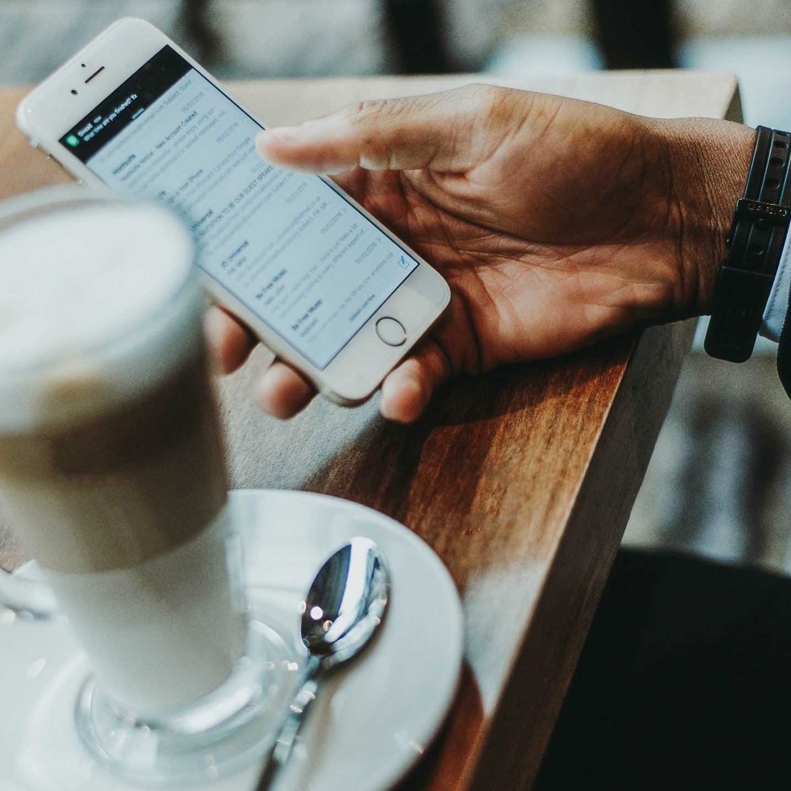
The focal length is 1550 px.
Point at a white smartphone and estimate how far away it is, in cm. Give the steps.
Pixel: (241, 208)
Edge pixels: (70, 62), (404, 352)
Apparent size = sqrt((404 - 70)**2 + (352 - 62)**2) = 442 px
Real size ~ 12.9 cm
Depth = focal length * real size / apparent size = 1550 * 12.9 / 442 = 45.2 cm
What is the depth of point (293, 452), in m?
0.435
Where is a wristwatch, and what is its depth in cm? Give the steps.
Pixel: (754, 243)
Edge pixels: (724, 359), (784, 132)
Apparent size = sqrt((784 - 724)**2 + (359 - 132)**2) = 235 px
Real size ~ 7.2 cm
Depth = focal length * real size / apparent size = 1550 * 7.2 / 235 = 47.5 cm
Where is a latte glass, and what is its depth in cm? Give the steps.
Pixel: (95, 467)
Edge pixels: (12, 201), (199, 776)
Apparent size = sqrt((199 - 12)**2 + (776 - 201)**2) = 605 px
Real size ~ 13.4 cm
Depth = focal length * real size / apparent size = 1550 * 13.4 / 605 = 34.3 cm
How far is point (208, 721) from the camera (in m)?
0.375
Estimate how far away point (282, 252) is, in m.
0.449
